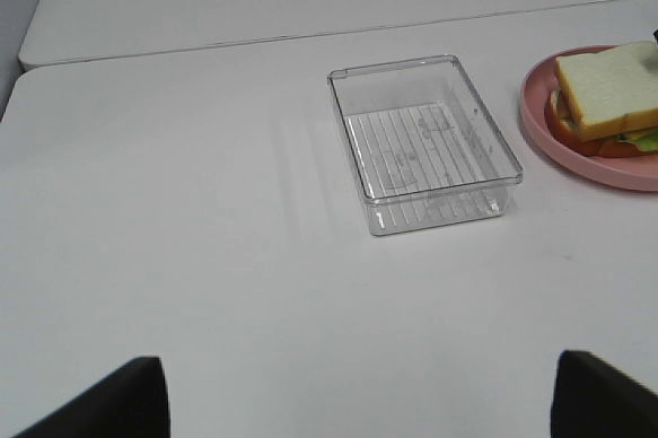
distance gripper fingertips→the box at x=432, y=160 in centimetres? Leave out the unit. 43.8
